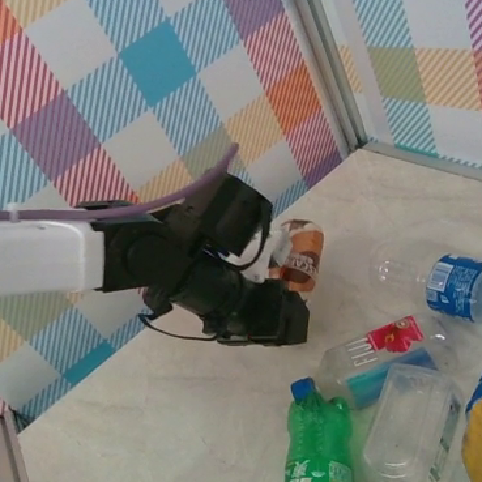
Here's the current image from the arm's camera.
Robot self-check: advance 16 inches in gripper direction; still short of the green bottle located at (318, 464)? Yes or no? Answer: No
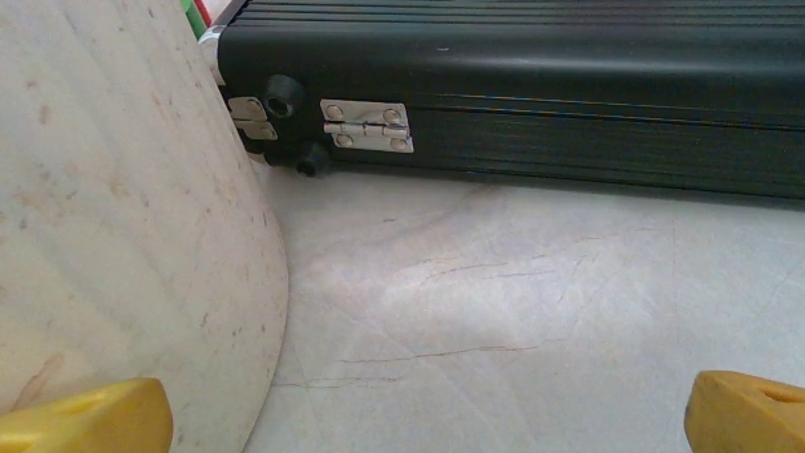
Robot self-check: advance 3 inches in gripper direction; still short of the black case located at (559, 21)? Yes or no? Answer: Yes
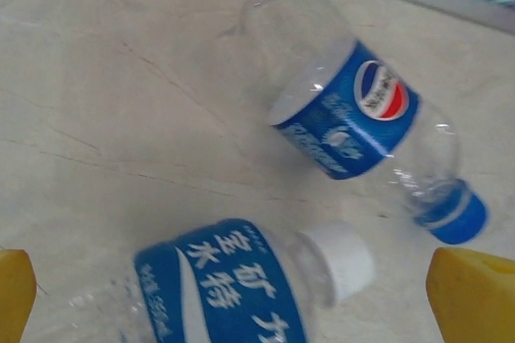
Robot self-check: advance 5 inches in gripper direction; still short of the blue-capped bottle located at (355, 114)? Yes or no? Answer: No
